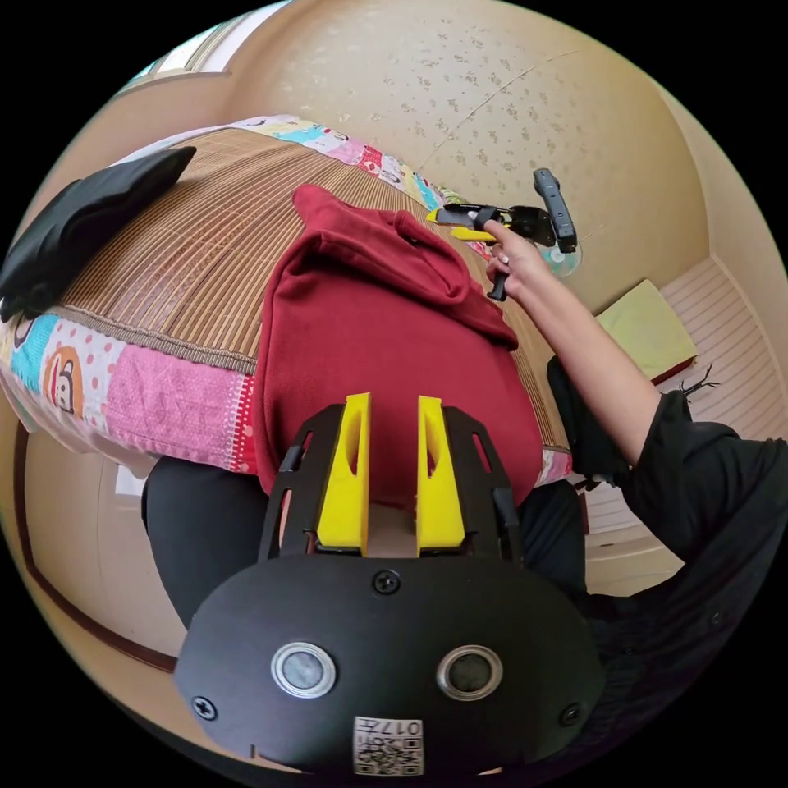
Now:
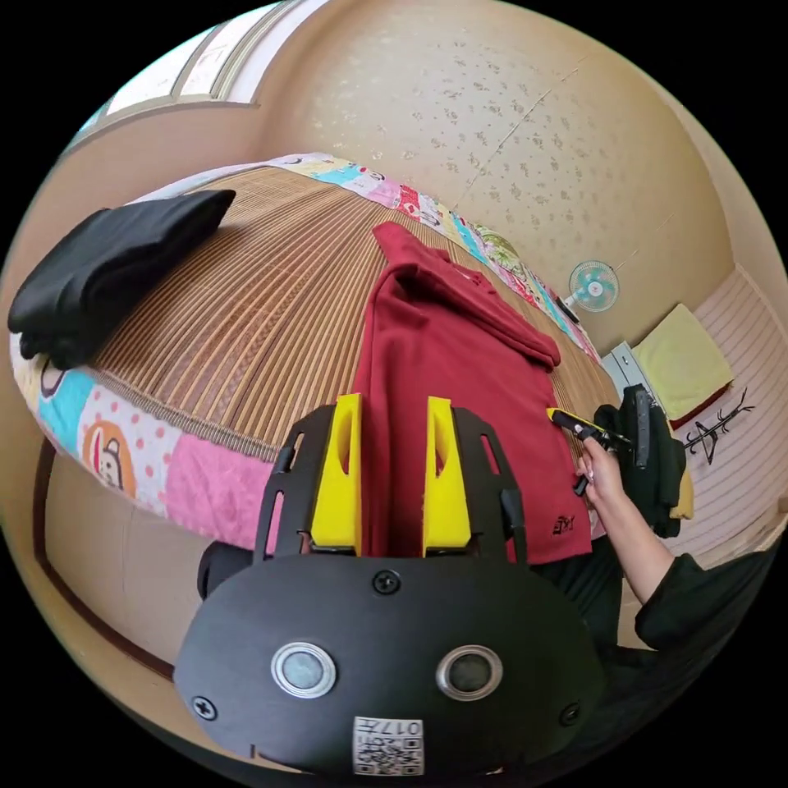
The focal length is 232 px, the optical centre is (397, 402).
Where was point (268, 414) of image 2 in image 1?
[202, 322]
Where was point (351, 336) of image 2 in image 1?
hidden
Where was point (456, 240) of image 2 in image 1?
[417, 198]
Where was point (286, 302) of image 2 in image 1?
[231, 236]
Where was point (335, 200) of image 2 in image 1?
[292, 156]
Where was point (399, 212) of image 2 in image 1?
[357, 168]
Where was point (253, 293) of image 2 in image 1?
[201, 230]
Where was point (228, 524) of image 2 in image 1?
[158, 428]
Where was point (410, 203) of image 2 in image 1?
[372, 162]
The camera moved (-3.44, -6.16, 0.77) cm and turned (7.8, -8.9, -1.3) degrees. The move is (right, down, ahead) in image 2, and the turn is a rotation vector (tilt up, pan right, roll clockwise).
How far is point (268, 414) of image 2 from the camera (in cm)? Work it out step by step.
Same point in image 1: (202, 322)
Lens distortion: too large to triangulate
Depth by eye ≈ 18.3 cm
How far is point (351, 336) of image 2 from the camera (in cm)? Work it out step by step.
Same point in image 1: hidden, so can't triangulate
Depth by eye ≈ 27.0 cm
